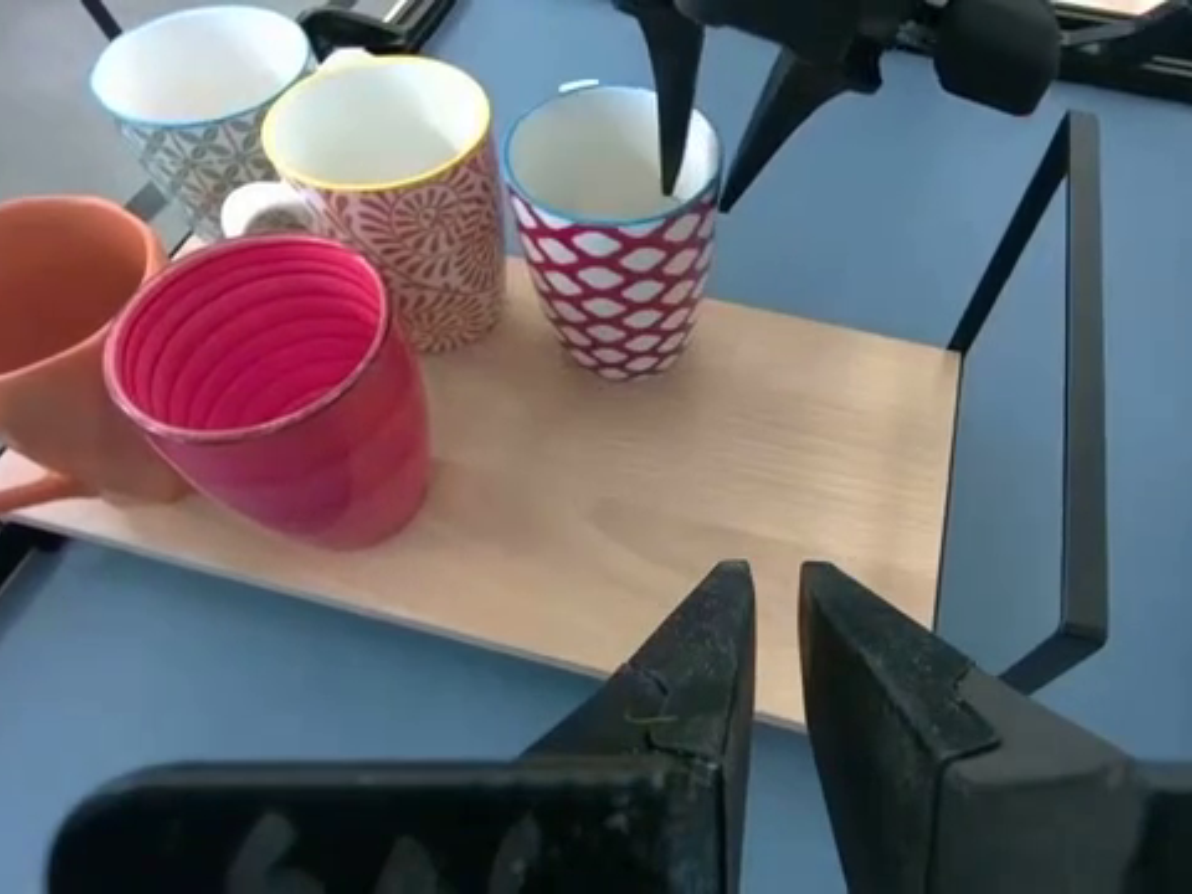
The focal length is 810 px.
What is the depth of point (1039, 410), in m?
0.437
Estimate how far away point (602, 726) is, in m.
0.063
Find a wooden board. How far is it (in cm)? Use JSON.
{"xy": [761, 458], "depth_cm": 36.0}
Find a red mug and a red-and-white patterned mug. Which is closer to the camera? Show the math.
Red mug: pixel (259, 363), depth ~ 29.7 cm
Red-and-white patterned mug: pixel (376, 127), depth ~ 33.3 cm
Depths: 29.7 < 33.3
Closer to the camera: red mug
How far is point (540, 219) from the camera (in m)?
0.291
